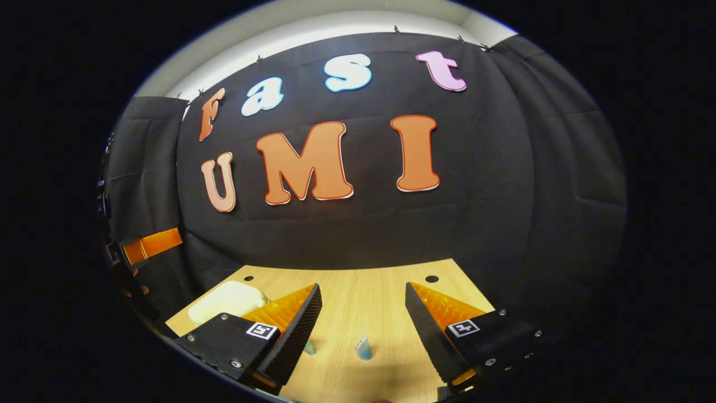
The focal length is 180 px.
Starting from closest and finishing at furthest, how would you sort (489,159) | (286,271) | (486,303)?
(486,303) → (489,159) → (286,271)

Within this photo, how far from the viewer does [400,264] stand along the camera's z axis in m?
0.703

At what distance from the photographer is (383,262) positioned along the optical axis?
70.8cm

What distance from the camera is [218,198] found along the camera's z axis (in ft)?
2.204

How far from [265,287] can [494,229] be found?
1012 mm

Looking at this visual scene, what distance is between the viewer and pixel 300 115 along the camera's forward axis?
56.5cm

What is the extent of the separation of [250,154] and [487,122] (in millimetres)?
969

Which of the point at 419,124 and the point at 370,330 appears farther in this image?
the point at 419,124

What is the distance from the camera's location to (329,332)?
384 millimetres

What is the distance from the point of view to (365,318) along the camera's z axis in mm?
431

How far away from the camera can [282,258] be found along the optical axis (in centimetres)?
75.5

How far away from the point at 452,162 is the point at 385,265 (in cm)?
53.0

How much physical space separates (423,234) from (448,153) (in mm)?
355

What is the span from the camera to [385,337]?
0.341 metres

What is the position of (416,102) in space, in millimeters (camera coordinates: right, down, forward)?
(203, -414, 512)

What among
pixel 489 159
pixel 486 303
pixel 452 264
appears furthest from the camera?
pixel 452 264

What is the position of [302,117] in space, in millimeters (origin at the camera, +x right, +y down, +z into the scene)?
(-207, -371, 567)

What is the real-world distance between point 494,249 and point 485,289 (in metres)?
0.268

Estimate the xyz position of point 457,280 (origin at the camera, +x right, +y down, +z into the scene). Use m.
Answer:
(0.344, 0.292, 0.511)

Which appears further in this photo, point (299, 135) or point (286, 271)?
point (286, 271)

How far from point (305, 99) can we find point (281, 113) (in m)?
0.116

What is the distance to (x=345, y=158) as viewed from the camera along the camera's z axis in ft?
1.951
